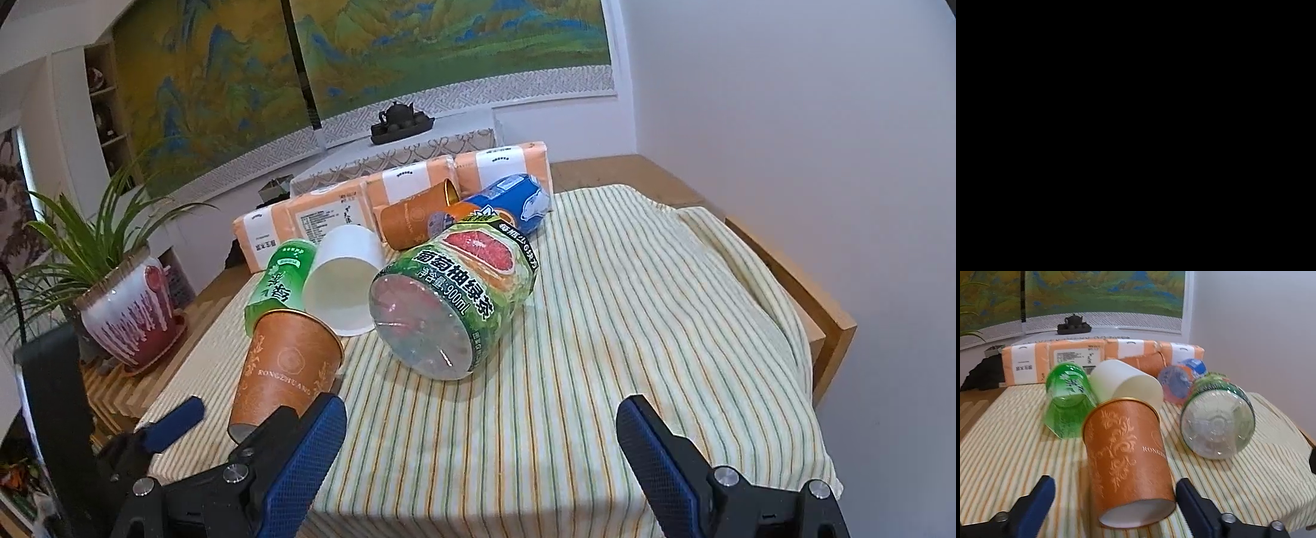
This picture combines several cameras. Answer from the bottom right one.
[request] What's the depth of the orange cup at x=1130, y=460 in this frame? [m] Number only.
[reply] 0.11
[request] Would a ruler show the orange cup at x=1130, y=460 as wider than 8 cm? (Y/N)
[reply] N
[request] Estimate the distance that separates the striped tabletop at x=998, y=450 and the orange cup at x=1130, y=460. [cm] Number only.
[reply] 17
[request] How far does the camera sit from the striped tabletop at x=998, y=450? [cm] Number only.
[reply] 19
